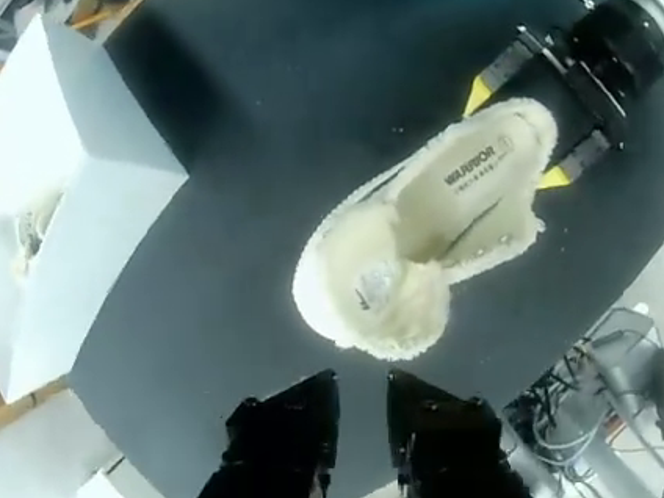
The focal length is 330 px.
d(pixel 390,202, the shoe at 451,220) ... 7.7 cm
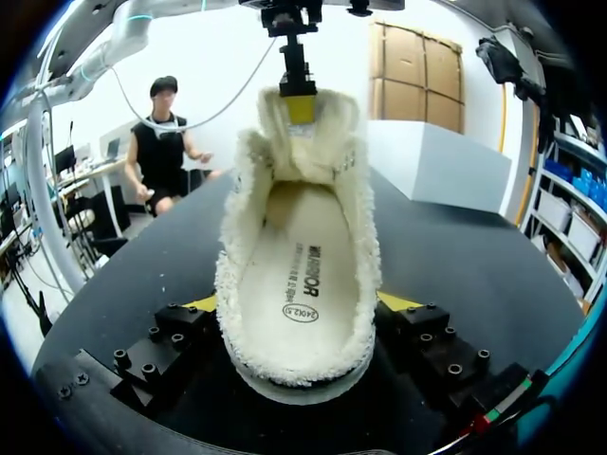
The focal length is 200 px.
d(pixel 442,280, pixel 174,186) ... 141.9 cm
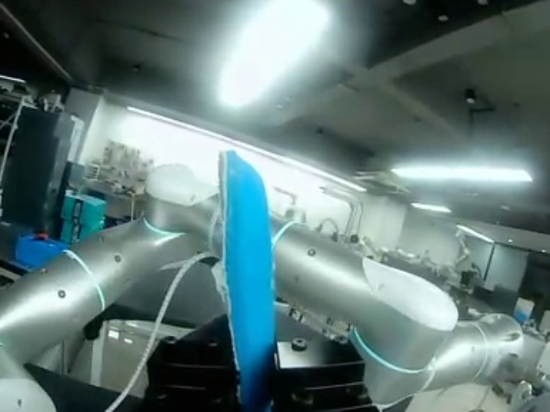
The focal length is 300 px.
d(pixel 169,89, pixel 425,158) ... 350.9 cm
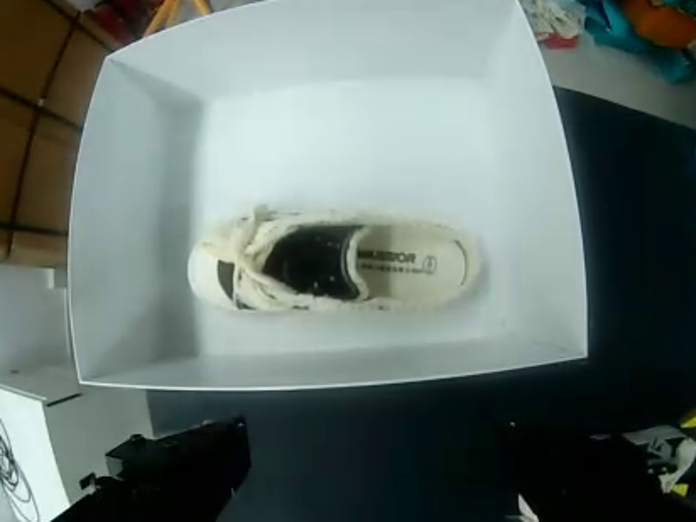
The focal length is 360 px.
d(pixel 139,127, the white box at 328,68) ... 20.8 cm
